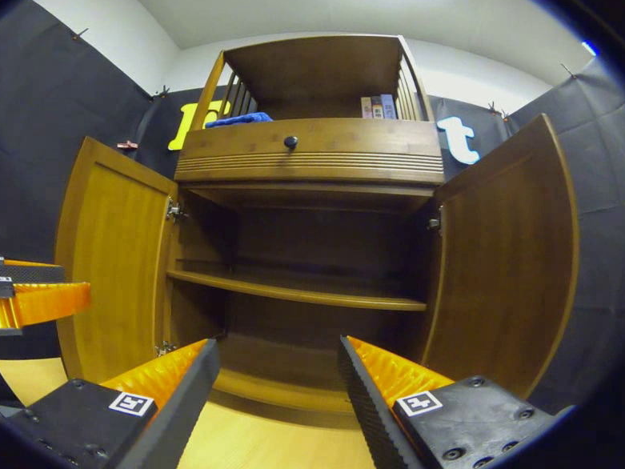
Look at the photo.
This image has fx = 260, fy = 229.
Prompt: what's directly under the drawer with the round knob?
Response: The open cupboard section with a shelf is under the drawer.

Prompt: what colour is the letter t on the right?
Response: white and light blue

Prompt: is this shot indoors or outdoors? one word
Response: Indoors

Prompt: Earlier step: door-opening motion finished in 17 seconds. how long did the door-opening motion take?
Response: The door-opening motion took 17 seconds.

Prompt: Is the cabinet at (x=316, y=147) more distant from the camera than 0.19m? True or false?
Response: true

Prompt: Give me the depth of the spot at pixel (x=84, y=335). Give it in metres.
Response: From the viewpoint of this photo, the spot at pixel (x=84, y=335) is 0.258m away.

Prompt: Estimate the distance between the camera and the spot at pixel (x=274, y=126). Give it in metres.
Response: The z-distance from the camera to the spot at pixel (x=274, y=126) is 0.494m.

